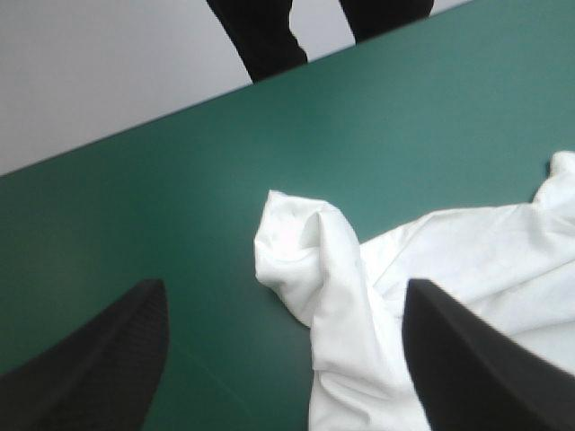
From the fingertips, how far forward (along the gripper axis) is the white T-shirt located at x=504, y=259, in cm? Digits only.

23.8

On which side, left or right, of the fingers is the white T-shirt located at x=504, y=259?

right

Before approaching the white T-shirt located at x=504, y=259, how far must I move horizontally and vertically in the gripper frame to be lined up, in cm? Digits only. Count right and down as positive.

(19.1, 11.9)

